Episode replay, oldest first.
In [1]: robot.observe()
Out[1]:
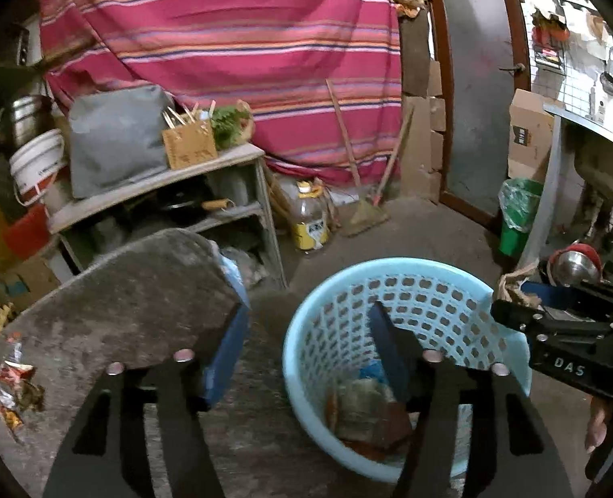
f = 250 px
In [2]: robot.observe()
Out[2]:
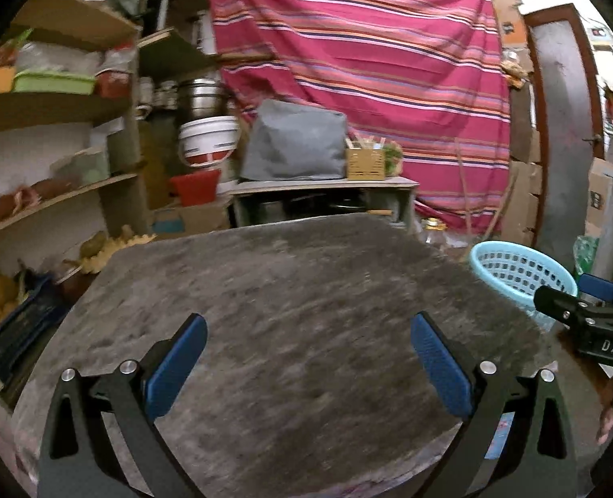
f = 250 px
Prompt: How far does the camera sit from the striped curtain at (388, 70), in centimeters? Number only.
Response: 106.2

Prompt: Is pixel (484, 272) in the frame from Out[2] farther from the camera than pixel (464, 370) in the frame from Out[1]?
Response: yes

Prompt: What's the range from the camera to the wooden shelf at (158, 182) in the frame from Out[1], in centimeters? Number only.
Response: 61.2

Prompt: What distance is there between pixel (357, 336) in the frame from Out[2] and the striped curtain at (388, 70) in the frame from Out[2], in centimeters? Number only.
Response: 140.2

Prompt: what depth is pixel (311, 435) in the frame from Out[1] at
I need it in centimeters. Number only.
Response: 14.1

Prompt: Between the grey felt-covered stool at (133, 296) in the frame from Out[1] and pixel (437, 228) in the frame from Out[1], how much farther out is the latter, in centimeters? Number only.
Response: 98.7

